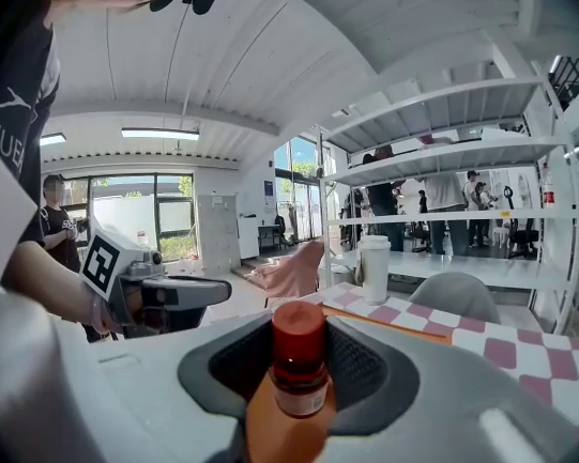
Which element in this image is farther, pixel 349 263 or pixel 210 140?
pixel 210 140

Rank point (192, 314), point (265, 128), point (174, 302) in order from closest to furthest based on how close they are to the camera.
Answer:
point (174, 302) → point (192, 314) → point (265, 128)

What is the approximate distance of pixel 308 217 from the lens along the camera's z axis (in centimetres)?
581.6

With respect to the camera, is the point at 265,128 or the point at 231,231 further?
the point at 231,231

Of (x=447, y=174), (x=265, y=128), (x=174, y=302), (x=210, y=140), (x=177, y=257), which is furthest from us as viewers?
(x=177, y=257)

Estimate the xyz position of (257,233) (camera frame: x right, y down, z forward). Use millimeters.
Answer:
(-832, 53, 4174)

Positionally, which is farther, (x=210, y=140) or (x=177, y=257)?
(x=177, y=257)

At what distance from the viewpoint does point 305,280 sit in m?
1.515

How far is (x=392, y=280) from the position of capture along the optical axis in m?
1.544

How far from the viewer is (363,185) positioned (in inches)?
68.65

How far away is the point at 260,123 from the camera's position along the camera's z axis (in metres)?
2.559

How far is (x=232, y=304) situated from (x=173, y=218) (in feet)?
9.478

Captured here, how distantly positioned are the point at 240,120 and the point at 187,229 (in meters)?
2.924

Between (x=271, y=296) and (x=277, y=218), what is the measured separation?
3518 mm

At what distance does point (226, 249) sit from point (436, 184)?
401.7 centimetres

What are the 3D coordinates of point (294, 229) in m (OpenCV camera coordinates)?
(0.175, -0.073, 5.406)

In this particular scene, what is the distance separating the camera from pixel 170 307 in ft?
0.524

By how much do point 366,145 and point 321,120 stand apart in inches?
38.85

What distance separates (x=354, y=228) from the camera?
6.019ft

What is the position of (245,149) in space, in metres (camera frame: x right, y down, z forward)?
(-1.049, -1.938, 3.577)

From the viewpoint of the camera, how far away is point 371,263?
1.282ft

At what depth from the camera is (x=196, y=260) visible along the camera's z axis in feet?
10.990

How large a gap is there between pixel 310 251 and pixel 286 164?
463.6 centimetres
